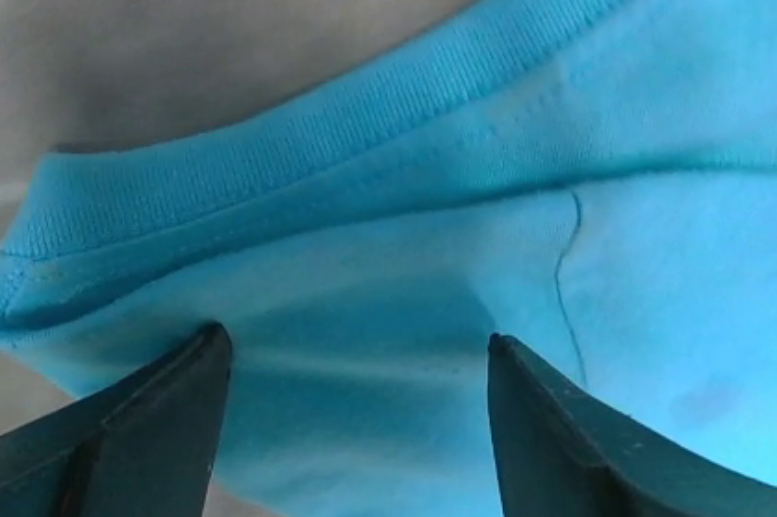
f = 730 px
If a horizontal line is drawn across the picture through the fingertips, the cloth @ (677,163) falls above it.
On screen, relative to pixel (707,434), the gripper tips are higher.
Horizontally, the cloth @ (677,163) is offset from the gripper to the right.
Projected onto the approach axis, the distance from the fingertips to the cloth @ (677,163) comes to 0.033 metres.
